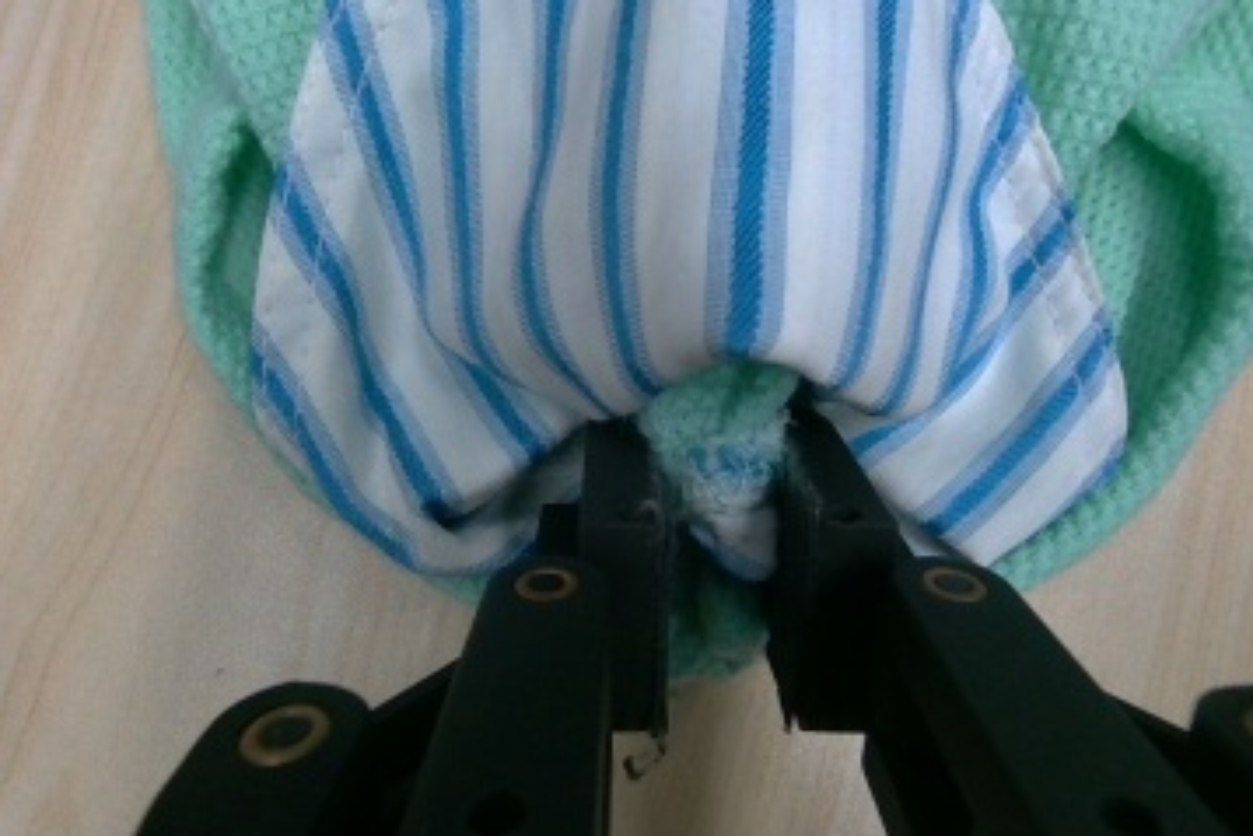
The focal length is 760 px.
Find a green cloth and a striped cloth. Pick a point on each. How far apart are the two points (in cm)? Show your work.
Green cloth: at (1160, 75), depth ≈ 8.9 cm
Striped cloth: at (617, 194), depth ≈ 7.3 cm
Gap in the image plane ≈ 6.6 cm
Depth gap = 8.9 - 7.3 = 1.6 cm
Distance = √(gap in the image plane² + depth gap²) = √(6.6² + 1.6²) = 6.8 cm
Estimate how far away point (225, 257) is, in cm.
11.3
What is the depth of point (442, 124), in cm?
8.2
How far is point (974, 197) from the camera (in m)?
0.082
